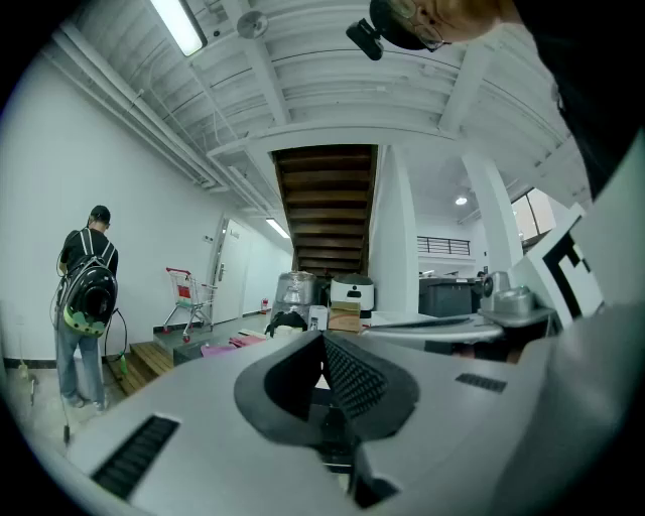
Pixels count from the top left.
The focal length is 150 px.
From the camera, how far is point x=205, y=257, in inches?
Roughly 85.9 inches from the viewpoint.
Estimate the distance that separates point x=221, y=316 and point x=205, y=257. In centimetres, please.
Roughly 116.6 centimetres.
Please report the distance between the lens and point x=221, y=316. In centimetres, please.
I'd estimate 246.8 centimetres.
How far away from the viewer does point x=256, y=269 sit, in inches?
Around 148.0 inches.
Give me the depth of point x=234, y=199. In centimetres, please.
I'd estimate 269.3 centimetres.
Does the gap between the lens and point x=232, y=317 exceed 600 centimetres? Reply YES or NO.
NO
